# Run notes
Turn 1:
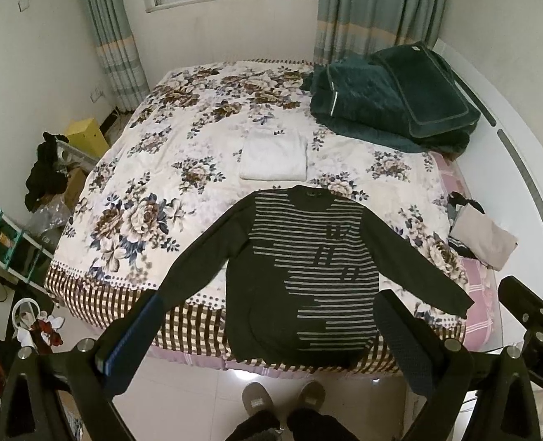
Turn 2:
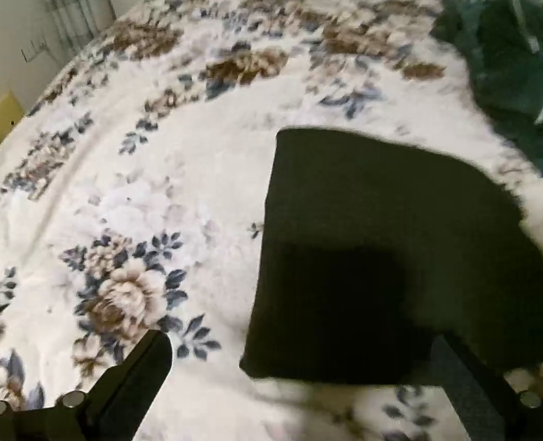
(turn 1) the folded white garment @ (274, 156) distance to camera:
97 cm.
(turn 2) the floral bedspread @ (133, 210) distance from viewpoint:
38 cm.
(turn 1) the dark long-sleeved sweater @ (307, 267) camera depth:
78 cm.
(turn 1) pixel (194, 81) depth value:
138 cm.
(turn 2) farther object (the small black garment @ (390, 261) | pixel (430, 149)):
Pixel (430, 149).
